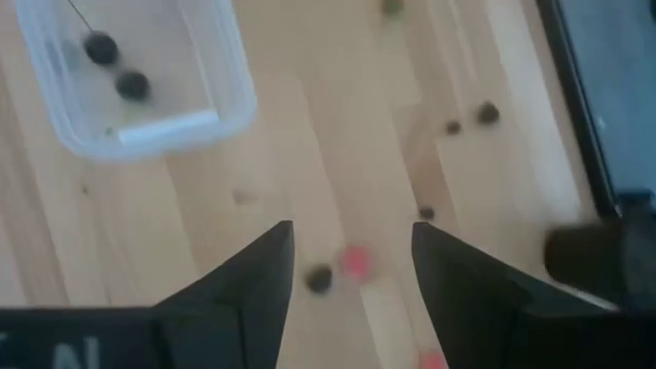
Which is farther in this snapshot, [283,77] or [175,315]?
[283,77]

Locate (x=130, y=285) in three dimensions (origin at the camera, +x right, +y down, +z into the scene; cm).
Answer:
(-15.2, 7.8, 25.8)

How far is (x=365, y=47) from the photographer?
353 millimetres

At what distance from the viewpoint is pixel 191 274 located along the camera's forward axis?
274 mm

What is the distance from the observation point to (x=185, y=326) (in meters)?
0.04

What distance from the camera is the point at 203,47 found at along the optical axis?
29.8 centimetres

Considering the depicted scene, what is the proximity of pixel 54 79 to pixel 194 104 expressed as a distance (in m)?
0.10

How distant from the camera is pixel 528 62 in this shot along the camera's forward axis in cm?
43.2

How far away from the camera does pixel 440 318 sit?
91 millimetres

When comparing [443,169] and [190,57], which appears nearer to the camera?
[190,57]

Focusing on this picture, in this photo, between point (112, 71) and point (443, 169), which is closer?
point (112, 71)

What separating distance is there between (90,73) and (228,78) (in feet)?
0.35

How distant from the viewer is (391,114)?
1.168 ft

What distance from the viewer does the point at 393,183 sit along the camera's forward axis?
1.142 ft

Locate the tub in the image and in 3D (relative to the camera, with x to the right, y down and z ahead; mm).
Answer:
(181, 82), at (-126, -88, 289)

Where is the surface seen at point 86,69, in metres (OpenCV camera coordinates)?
(-0.193, -0.092, 0.267)

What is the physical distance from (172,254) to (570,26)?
21.87 inches
